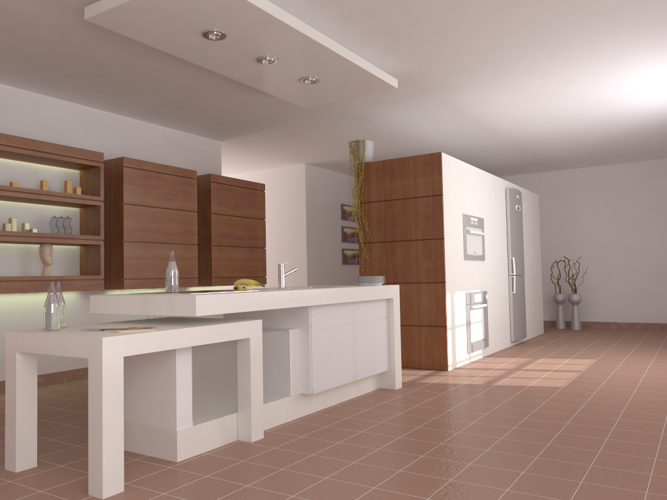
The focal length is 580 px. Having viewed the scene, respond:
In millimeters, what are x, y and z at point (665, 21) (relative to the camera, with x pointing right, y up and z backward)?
(2176, 1497, -3787)

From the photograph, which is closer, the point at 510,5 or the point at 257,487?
the point at 257,487

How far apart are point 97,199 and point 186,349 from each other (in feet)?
8.77

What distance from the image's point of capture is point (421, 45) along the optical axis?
4.09 metres

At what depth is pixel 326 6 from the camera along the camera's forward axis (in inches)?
137

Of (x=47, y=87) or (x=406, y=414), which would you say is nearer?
(x=406, y=414)

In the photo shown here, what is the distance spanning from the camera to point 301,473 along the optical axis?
2.57 metres

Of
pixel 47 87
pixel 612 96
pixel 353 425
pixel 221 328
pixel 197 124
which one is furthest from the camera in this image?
pixel 197 124

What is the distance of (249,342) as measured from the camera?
310 cm

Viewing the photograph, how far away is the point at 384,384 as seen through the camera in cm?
447

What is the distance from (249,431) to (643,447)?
1985 millimetres

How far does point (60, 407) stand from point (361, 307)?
2.22m

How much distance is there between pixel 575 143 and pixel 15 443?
22.6 ft

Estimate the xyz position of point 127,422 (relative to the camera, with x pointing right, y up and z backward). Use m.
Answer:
(-1.06, -0.89, -2.97)

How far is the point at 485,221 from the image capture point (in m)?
6.30

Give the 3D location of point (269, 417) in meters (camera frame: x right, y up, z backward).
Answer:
(-0.37, -0.97, -3.35)

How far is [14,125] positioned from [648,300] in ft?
27.5

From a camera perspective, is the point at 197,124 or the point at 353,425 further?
the point at 197,124

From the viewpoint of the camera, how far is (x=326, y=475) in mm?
2538

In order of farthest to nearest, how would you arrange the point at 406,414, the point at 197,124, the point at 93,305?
the point at 197,124
the point at 406,414
the point at 93,305

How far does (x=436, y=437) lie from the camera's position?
3.10 meters

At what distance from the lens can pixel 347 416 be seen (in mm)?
3606

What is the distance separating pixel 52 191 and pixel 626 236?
781 centimetres
